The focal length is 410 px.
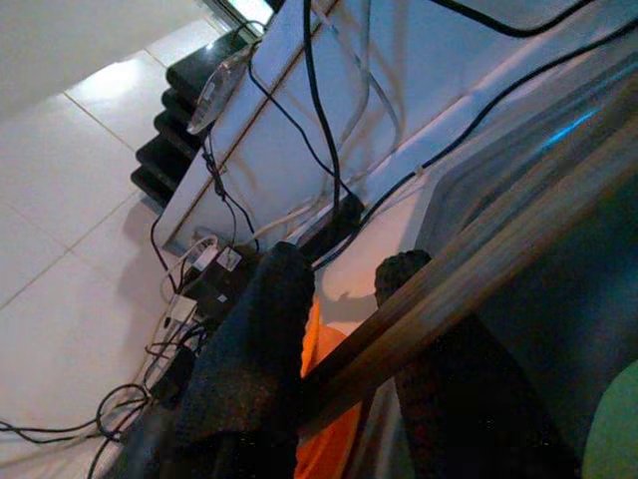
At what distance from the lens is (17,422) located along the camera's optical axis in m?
0.662

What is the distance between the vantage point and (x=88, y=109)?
35.57 inches

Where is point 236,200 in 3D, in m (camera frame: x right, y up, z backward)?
(-0.141, 0.059, -0.680)

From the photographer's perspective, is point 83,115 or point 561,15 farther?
point 83,115

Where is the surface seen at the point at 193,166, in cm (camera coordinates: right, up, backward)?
(-19.2, 10.5, -60.7)

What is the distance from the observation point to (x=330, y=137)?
1.411 ft

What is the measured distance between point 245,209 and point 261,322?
0.633 meters

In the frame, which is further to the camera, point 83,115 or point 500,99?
point 83,115

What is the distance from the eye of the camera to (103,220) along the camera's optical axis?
0.846 metres

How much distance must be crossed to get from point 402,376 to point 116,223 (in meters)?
0.908

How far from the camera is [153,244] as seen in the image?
870 mm

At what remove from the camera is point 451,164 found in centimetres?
39.5

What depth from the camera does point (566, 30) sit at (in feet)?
1.071

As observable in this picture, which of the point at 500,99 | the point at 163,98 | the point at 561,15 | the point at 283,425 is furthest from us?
the point at 163,98

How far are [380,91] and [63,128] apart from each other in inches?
30.11

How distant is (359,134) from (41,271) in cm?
67.5

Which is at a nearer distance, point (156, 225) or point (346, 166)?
point (346, 166)

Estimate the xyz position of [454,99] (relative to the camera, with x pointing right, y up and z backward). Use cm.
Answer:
(14.2, 14.3, -41.7)

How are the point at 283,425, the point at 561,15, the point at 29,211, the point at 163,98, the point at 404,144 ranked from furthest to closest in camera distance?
the point at 29,211 > the point at 163,98 > the point at 404,144 > the point at 561,15 > the point at 283,425

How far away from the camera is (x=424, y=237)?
340 millimetres

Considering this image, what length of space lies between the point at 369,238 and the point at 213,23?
3.343ft

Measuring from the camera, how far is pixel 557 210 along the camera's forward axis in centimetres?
6.2
